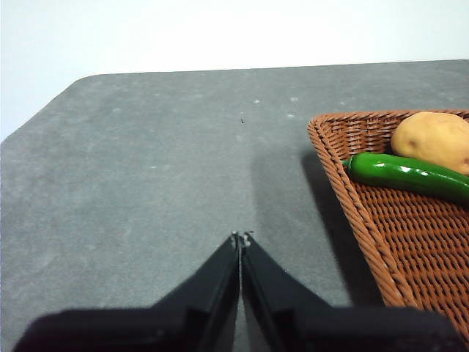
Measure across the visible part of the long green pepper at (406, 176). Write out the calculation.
Real size ≈ 3.0 cm
Edges: (404, 189), (410, 159)
Size in pixels = √((410 - 404)² + (189 - 159)²) = 31 px
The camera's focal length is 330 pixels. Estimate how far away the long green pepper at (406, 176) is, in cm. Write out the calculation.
Depth = focal length · real size / size in pixels = 330 · 3.0 / 31 = 31.9 cm
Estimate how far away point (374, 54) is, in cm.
73.5
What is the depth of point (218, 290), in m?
0.086
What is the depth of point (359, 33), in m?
0.709
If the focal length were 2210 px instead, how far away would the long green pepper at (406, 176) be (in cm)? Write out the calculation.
Depth = focal length · real size / size in pixels = 2210 · 3.0 / 31 = 213.9 cm
